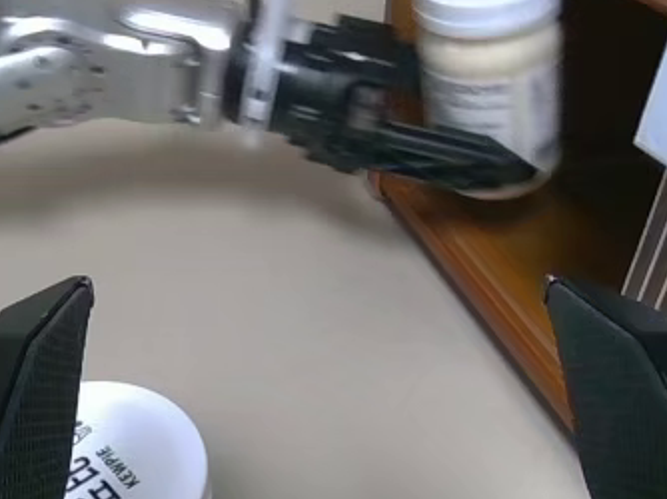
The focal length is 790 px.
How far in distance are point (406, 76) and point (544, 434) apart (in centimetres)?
15.8

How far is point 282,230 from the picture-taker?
0.428 metres

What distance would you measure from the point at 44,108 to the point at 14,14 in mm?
39

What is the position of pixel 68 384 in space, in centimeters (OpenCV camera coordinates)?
(-3.4, 1.7, 9.7)

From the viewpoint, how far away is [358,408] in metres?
0.339

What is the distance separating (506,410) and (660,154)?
0.150m

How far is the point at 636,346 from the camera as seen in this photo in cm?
8.8

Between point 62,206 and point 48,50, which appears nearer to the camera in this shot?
point 48,50

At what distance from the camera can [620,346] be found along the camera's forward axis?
9.1 centimetres

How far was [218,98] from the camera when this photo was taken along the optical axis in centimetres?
32.7

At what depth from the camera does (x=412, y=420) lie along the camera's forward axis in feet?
1.101

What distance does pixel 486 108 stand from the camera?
331 millimetres

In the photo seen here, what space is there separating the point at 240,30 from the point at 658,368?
10.55 inches

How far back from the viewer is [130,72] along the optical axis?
1.039ft

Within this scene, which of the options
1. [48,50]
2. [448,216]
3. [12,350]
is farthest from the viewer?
[448,216]

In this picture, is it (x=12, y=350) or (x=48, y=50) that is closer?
(x=12, y=350)

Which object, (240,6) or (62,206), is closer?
(240,6)

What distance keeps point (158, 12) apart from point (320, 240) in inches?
6.11

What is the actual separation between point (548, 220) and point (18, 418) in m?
0.357

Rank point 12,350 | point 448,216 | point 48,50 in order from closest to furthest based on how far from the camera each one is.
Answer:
point 12,350 < point 48,50 < point 448,216

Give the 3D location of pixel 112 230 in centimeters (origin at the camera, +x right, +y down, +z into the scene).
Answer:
(-12.0, -1.1, 41.6)

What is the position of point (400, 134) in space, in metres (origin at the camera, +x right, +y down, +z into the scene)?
(0.027, -0.048, 0.334)

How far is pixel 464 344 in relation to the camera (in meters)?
0.370
